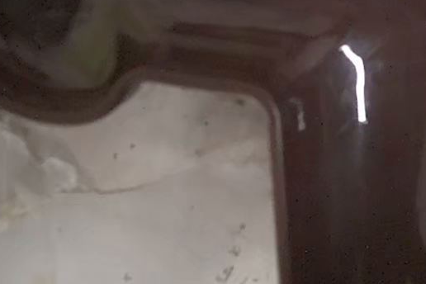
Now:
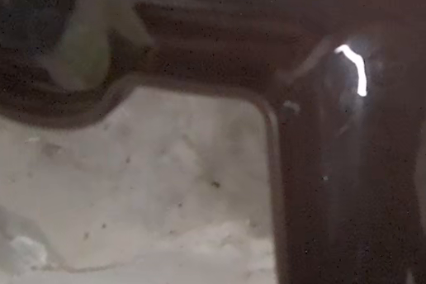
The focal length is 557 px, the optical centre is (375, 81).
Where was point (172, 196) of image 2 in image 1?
[198, 114]
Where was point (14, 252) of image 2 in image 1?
[45, 174]
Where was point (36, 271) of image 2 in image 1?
[66, 193]
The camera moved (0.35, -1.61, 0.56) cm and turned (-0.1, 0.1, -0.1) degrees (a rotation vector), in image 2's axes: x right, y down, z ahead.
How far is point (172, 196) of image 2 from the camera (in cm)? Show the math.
Same point in image 1: (198, 114)
Lens distortion: small, but non-square pixels can throw off triangulation
Depth ≈ 11.8 cm
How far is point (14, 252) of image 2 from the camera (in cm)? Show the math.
Same point in image 1: (45, 174)
Lens distortion: small, but non-square pixels can throw off triangulation
Depth ≈ 12.7 cm
